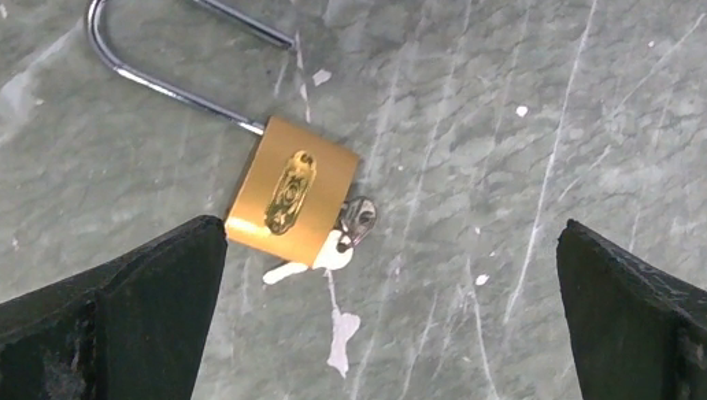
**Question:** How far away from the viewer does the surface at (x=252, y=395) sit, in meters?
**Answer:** 0.299 meters

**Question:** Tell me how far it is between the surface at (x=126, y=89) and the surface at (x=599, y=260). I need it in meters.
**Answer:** 0.207 meters

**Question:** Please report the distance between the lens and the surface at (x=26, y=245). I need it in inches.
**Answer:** 10.0 inches

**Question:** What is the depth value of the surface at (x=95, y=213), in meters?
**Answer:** 0.259 meters

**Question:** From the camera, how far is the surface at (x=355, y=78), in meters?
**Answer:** 0.280 meters

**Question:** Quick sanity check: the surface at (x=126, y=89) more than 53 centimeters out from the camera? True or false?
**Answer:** false

